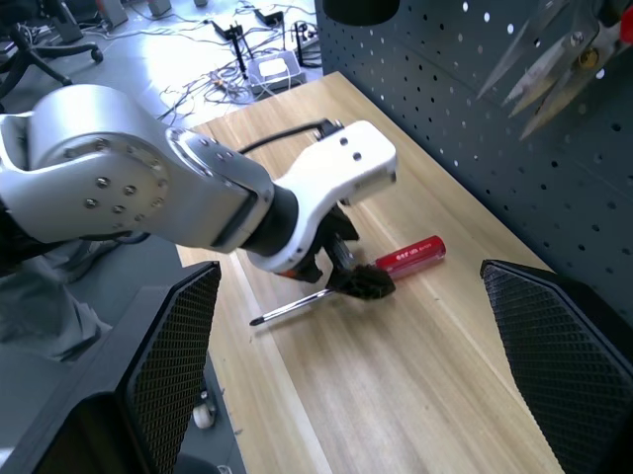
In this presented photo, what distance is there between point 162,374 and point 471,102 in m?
0.334

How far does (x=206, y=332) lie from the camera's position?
3.63 inches

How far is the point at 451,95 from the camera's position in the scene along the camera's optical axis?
1.146ft

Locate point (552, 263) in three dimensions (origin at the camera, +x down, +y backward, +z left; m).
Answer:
(0.021, -0.317, -0.196)

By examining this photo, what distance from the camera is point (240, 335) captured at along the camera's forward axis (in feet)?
1.083

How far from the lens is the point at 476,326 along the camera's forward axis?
30.4 cm

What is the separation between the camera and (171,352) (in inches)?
2.85

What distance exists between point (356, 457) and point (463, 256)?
0.186m

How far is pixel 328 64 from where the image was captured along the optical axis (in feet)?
1.991

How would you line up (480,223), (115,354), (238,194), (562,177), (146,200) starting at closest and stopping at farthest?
(115,354), (146,200), (238,194), (562,177), (480,223)

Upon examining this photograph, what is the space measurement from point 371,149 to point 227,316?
0.192 metres

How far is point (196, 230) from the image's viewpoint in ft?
0.709

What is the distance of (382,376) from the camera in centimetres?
29.2

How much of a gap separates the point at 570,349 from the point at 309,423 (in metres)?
0.245

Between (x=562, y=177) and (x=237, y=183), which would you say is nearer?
(x=237, y=183)

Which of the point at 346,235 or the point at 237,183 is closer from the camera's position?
the point at 237,183

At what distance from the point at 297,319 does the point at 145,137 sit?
0.207 meters

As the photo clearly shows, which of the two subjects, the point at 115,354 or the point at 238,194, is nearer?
the point at 115,354

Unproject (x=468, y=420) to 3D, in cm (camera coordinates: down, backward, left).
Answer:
(12.6, -26.6, -10.7)

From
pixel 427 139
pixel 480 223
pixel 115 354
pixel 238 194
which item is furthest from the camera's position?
pixel 427 139

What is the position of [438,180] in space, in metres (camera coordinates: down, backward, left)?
(-0.059, -0.401, -0.129)

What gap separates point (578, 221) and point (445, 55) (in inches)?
6.77

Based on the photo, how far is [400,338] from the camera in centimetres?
30.8
